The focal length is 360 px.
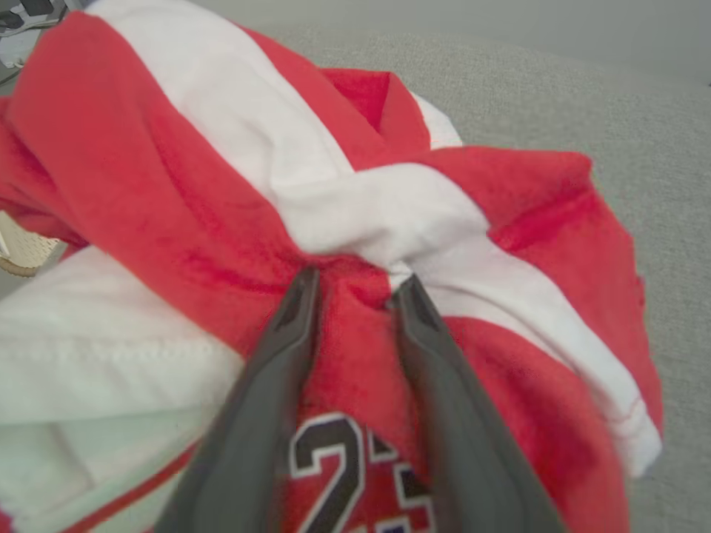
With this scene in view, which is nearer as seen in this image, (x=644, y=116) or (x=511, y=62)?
(x=644, y=116)

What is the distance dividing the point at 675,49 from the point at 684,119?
332 millimetres

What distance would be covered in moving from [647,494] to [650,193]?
0.15 meters

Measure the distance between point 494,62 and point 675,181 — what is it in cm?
14.8

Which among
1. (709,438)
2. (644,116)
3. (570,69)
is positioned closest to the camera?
(709,438)

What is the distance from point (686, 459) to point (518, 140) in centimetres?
17.6

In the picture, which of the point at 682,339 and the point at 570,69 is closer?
the point at 682,339

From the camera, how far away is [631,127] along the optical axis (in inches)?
8.73

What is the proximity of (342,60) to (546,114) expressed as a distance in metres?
0.15

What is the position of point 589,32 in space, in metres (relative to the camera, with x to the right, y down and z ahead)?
(0.305, -0.307, 0.446)

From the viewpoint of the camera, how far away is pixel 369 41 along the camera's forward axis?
282mm

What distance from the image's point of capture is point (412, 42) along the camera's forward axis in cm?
28.2

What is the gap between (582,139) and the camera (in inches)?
8.51

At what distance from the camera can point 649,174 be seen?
0.655ft

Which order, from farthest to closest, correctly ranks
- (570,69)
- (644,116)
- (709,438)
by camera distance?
(570,69) → (644,116) → (709,438)

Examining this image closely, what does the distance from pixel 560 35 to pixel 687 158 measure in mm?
357

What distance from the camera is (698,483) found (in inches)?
4.98

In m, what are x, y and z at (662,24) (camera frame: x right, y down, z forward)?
(0.381, -0.301, 0.413)

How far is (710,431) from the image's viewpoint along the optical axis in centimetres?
13.4

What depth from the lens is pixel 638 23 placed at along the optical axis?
0.42 meters

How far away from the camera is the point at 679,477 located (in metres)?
0.13

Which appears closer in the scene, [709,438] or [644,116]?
[709,438]

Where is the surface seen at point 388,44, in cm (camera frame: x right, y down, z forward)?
(2.6, -17.5, 27.9)
